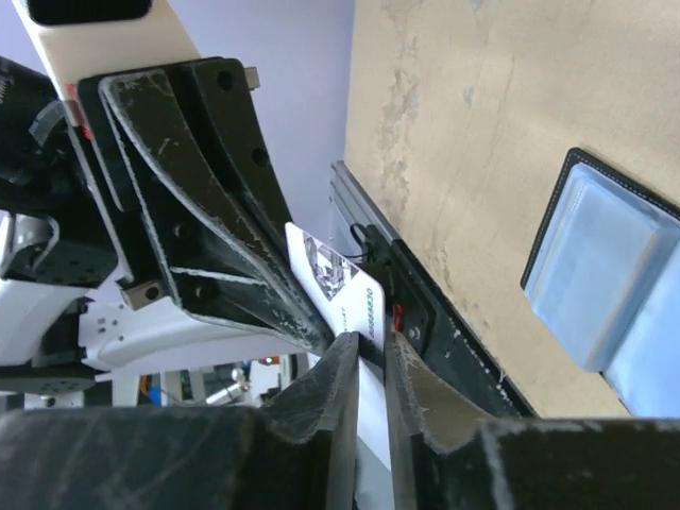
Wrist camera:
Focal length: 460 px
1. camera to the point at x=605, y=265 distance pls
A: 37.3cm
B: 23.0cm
B
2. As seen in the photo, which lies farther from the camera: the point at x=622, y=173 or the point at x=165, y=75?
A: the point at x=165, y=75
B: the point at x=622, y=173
B
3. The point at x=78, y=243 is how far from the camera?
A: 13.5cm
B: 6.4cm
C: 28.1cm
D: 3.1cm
C
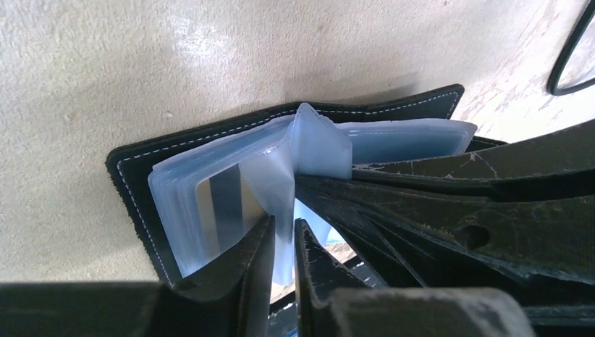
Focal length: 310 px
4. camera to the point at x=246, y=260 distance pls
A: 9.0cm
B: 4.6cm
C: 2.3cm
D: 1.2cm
A
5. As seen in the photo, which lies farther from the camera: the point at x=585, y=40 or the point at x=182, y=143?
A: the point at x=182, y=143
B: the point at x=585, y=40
B
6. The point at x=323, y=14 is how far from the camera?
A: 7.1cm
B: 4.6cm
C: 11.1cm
C
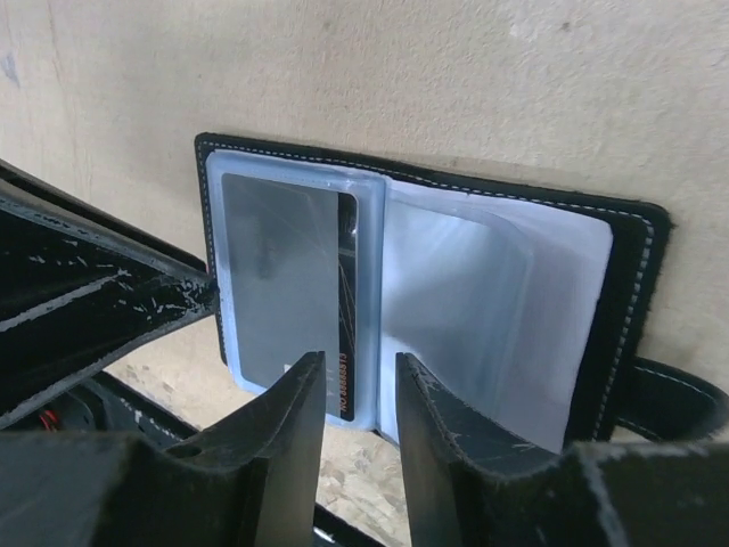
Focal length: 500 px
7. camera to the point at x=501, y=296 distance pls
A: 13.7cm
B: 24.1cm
A
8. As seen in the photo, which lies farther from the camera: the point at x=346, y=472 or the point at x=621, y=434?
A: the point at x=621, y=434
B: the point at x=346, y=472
B
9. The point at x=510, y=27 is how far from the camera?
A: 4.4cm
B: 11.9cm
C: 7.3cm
B
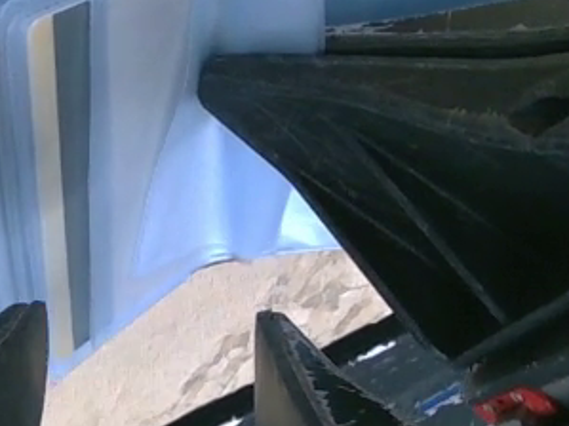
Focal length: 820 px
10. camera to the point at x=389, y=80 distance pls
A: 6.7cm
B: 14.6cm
B
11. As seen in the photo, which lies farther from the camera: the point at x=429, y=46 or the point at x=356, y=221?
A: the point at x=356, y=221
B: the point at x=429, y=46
A
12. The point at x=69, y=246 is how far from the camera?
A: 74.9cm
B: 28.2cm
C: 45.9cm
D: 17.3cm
D
